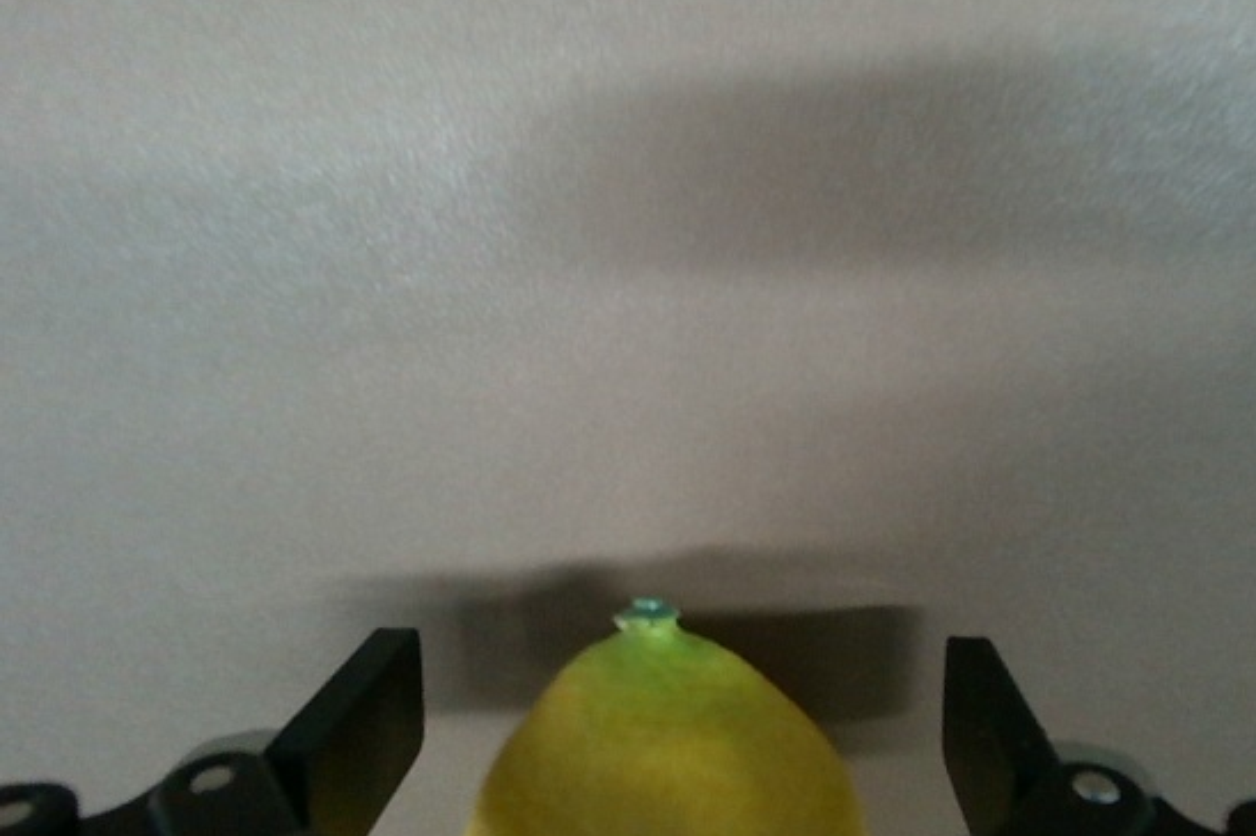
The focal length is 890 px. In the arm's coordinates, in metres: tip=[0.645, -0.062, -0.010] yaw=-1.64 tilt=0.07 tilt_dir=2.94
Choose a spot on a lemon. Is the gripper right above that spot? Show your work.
Lemon: pixel (658, 763)
Where the gripper would land: (684, 680)
Offset right in the picture ≈ -0.001 m
Offset up in the picture ≈ 0.011 m, ignoring height (the point only appears below the landing spot because of the viewpoint)
Picture right, in the arm's axes = (cos(yaw), sin(yaw)) = (cos(-1.64), sin(-1.64)) = (-0.069, -0.998)
Picture up, in the arm's axes = (-sin(yaw), cos(yaw)) = (0.998, -0.069)
Move = offset right × picture right + offset up × picture up = -0.001 × (-0.069, -0.998) + 0.011 × (0.998, -0.069) = (0.011, 0.000) m
New position = tip + move = (0.645, -0.062) + (0.011, 0.000) = (0.656, -0.062) m
Length of the move = √(0.011² + 0.000²) = 0.011 m
Lined up (within 0.02 m)? 0.011 < 0.02, so yes
